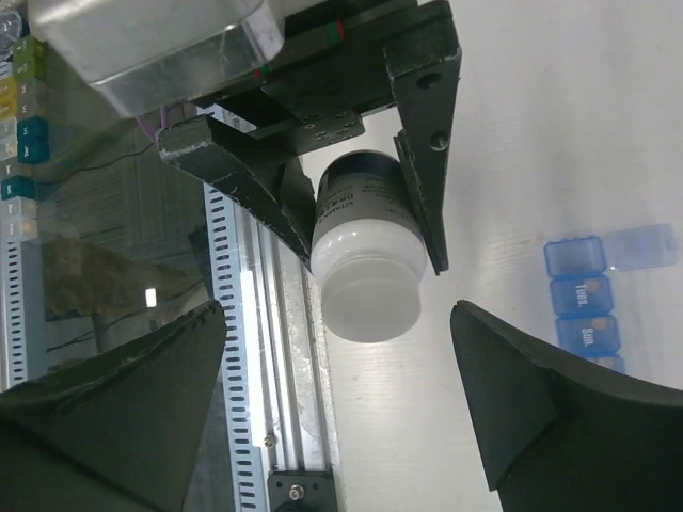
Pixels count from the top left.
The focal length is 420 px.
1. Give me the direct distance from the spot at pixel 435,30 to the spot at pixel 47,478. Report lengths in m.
0.132 m
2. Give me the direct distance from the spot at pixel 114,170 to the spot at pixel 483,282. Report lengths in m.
0.464 m
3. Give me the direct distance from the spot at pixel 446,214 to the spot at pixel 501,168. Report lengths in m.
0.059 m
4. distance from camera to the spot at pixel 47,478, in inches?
2.5 in
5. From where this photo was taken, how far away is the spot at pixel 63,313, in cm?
55.4 cm
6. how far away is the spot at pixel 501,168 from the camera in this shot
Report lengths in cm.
34.6 cm
